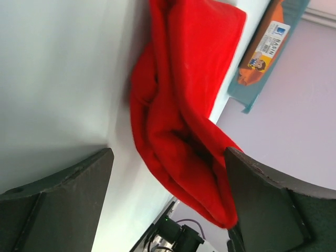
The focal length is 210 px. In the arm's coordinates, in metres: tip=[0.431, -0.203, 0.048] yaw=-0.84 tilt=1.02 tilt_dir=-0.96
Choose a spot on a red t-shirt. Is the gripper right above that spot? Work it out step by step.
Red t-shirt: pixel (178, 105)
Going straight down, the gripper lands at: (167, 151)
Offset right in the picture ≈ 0.018 m
Offset up in the picture ≈ 0.034 m
Picture right, in the arm's axes = (cos(yaw), sin(yaw)) = (cos(-0.84), sin(-0.84)) = (0.667, -0.745)
Picture up, in the arm's axes = (-sin(yaw), cos(yaw)) = (0.745, 0.667)
Move = offset right * picture right + offset up * picture up = 0.018 * (0.667, -0.745) + 0.034 * (0.745, 0.667) = (0.037, 0.009) m
Goal = tip + move = (0.431, -0.203) + (0.037, 0.009) = (0.468, -0.194) m
Distance to move = sqrt(0.037^2 + 0.009^2) = 0.038 m
Lined up (within 0.02 m)? 0.038 >= 0.02, so no
